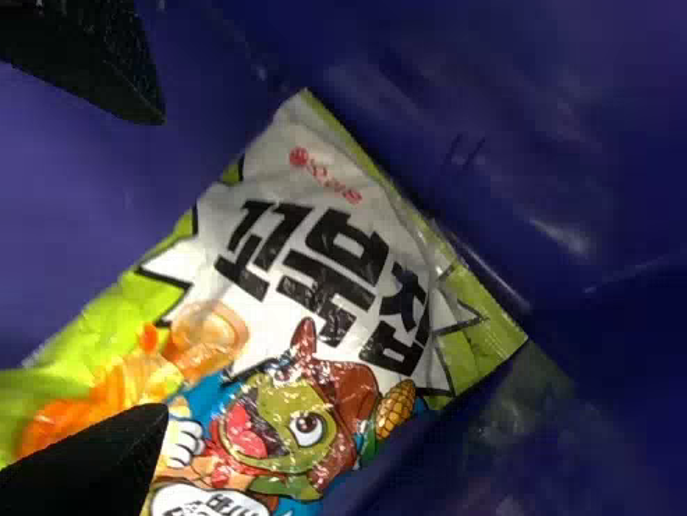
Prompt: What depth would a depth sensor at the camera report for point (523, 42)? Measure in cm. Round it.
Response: Around 18 centimeters

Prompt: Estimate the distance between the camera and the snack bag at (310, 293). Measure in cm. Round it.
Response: Around 24 centimeters

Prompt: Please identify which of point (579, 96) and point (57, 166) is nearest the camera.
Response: Point (579, 96)

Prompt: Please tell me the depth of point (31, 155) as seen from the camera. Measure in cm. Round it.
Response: Around 30 centimeters

